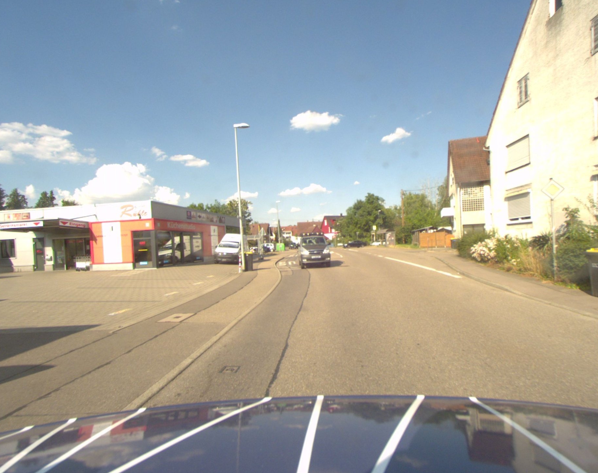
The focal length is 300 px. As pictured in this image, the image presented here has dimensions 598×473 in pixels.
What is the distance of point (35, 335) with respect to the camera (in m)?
6.28

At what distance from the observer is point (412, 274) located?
543 inches

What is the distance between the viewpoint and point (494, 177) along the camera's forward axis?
53.3ft

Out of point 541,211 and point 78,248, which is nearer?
point 541,211

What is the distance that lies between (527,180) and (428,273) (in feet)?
21.0

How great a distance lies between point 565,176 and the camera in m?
11.1

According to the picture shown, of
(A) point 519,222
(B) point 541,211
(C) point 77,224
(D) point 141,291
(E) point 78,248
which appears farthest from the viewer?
(E) point 78,248

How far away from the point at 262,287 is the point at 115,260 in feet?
43.7

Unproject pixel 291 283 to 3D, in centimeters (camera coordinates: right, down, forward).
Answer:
(-26, 198, 1233)

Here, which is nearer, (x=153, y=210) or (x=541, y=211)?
(x=541, y=211)

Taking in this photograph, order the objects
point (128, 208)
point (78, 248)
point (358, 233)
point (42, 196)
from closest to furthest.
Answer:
point (128, 208), point (78, 248), point (42, 196), point (358, 233)

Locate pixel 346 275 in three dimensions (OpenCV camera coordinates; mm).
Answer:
(2446, 1988, 14667)

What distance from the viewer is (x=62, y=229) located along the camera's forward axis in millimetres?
19765

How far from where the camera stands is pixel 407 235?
45.2m

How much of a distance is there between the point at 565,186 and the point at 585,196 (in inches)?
42.3

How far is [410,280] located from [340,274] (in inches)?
162

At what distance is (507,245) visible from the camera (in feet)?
42.2

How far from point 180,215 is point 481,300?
885 inches

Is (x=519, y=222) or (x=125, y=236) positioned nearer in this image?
(x=519, y=222)

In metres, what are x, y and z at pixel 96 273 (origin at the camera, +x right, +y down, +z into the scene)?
(-12.53, 2.34, 19.46)

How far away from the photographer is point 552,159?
38.8 ft

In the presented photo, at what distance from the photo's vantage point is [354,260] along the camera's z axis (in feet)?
83.0

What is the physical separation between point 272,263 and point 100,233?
11638 mm
